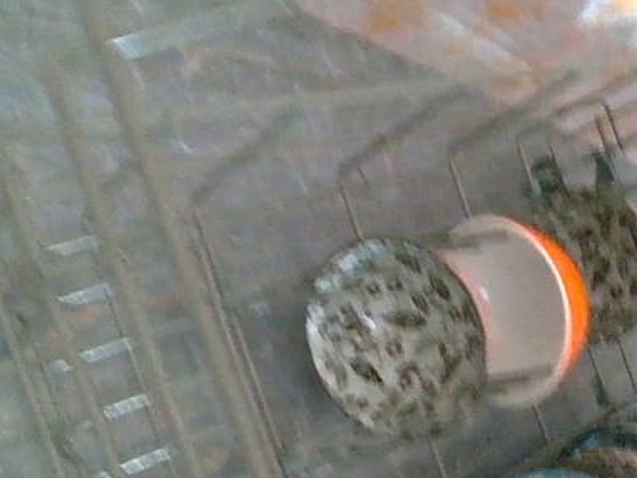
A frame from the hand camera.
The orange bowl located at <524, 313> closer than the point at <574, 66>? Yes
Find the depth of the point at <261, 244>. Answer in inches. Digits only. 17.6
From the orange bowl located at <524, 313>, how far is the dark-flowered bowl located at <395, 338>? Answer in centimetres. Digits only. 8.0
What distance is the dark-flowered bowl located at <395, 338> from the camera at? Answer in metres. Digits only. 0.402
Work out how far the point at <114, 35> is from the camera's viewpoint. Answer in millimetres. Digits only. 436
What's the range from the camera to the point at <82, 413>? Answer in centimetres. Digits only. 35.5
